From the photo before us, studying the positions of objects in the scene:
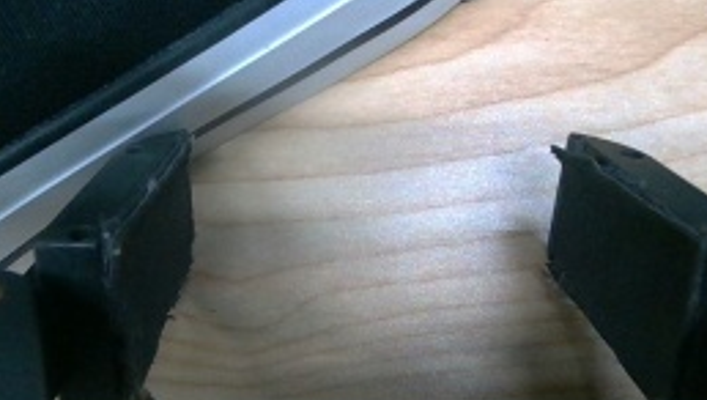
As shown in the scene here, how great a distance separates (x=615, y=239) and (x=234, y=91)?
0.064m

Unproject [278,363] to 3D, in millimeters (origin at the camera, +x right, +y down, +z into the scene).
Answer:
(-12, 26, 99)

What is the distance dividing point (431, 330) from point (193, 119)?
5.5 cm

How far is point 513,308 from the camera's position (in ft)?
0.346

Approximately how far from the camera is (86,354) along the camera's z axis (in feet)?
0.222

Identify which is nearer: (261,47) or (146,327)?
(146,327)

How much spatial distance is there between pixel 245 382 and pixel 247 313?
11mm

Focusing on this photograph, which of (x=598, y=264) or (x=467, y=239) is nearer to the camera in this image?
(x=598, y=264)

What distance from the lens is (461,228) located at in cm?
11.1

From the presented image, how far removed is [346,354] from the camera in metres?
0.101

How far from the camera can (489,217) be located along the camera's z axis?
112 millimetres

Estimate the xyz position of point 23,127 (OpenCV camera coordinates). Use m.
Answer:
(-0.049, -0.011, 0.085)

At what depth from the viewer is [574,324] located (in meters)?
0.105

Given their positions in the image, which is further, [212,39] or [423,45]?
[423,45]

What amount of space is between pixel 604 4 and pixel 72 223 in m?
0.122

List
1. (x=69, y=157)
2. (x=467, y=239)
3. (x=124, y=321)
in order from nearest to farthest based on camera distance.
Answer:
(x=124, y=321), (x=69, y=157), (x=467, y=239)

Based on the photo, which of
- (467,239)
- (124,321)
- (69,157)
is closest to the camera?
(124,321)

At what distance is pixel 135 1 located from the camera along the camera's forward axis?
0.082 m

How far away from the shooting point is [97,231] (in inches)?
2.53

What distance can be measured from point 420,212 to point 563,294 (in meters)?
0.028

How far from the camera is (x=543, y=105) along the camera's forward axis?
123mm

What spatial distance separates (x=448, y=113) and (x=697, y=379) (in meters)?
0.065

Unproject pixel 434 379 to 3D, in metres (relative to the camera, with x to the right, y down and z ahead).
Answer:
(0.013, 0.029, 0.100)
